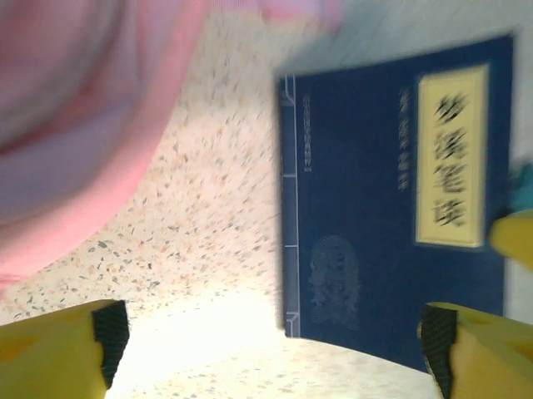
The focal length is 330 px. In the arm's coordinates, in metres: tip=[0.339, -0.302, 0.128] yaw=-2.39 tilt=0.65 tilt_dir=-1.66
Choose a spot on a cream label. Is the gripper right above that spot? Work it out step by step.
Cream label: pixel (452, 155)
Where the gripper would land: (174, 244)
Error right in the image ≈ 0.124 m
Error up in the image ≈ 0.052 m
Image right, in the arm's axes = (cos(yaw), sin(yaw)) = (cos(-2.39), sin(-2.39)) = (-0.731, -0.683)
Image up, in the arm's axes = (-sin(yaw), cos(yaw)) = (0.683, -0.731)
Move = error right × image right + error up × image up = 0.124 × (-0.731, -0.683) + 0.052 × (0.683, -0.731) = (-0.055, -0.123) m
New position = tip + move = (0.339, -0.302) + (-0.055, -0.123) = (0.284, -0.425) m
Distance to move = √((-0.055)² + (-0.123)²) = 0.135 m
Lined up (within 0.02 m)? 0.135 ≥ 0.02, so no
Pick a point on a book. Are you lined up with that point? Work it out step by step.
Book: pixel (391, 208)
Where the gripper would land: (174, 244)
Error right in the image ≈ 0.113 m
Error up in the image ≈ 0.023 m
Image right, in the arm's axes = (cos(yaw), sin(yaw)) = (cos(-2.39), sin(-2.39)) = (-0.731, -0.683)
Image up, in the arm's axes = (-sin(yaw), cos(yaw)) = (0.683, -0.731)
Move = error right × image right + error up × image up = 0.113 × (-0.731, -0.683) + 0.023 × (0.683, -0.731) = (-0.067, -0.094) m
New position = tip + move = (0.339, -0.302) + (-0.067, -0.094) = (0.272, -0.396) m
Distance to move = √((-0.067)² + (-0.094)²) = 0.115 m
Lined up (within 0.02 m)? 0.115 ≥ 0.02, so no
